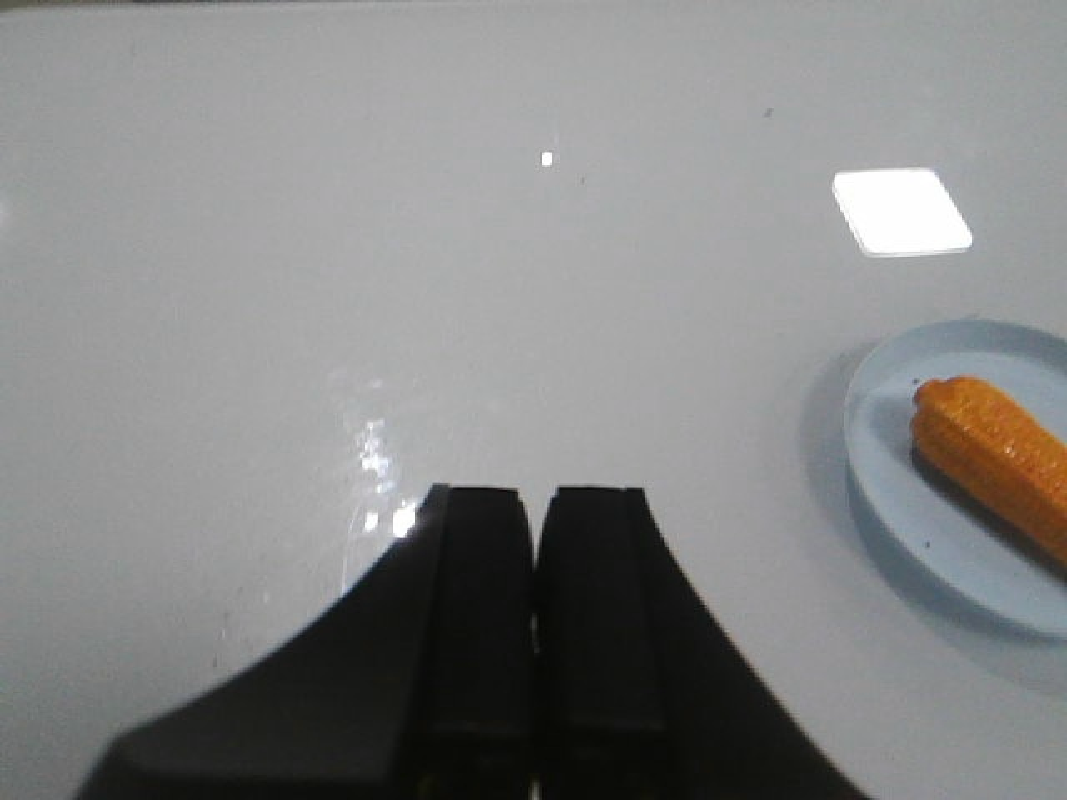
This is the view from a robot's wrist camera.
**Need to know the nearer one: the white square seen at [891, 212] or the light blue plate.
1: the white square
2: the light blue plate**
2

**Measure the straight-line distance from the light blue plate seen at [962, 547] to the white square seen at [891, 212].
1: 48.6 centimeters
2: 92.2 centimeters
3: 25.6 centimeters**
3

